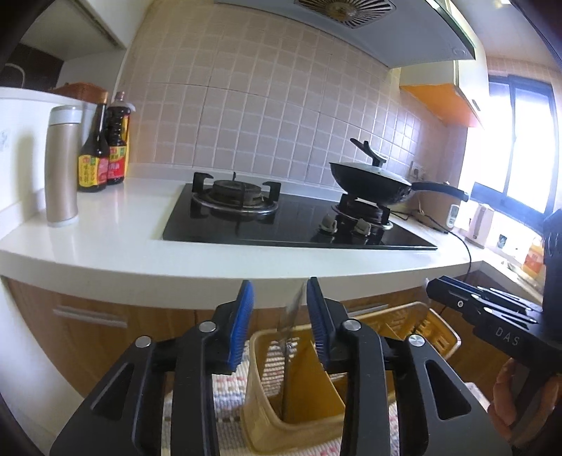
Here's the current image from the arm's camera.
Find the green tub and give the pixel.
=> not found
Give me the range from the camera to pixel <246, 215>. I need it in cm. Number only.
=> 45.3
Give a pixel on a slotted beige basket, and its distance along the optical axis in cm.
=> <421, 315>, 18.3 cm
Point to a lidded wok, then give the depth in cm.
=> <369, 178>, 55.9 cm
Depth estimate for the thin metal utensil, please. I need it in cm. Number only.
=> 14.5
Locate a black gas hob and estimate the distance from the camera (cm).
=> <281, 224>, 45.0 cm
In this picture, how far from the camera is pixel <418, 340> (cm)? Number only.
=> 6.1
